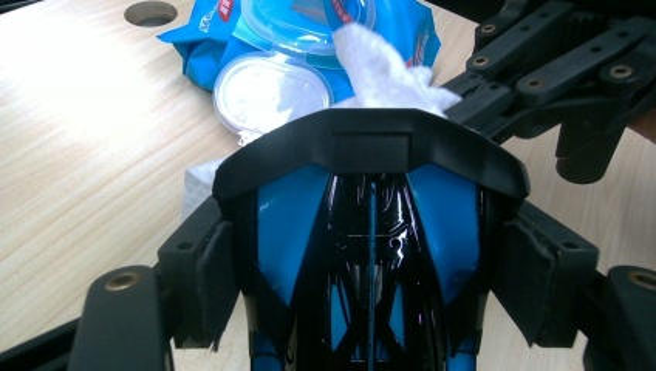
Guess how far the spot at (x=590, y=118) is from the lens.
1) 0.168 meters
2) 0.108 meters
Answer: 2
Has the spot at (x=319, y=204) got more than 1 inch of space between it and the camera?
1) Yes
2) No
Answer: 1
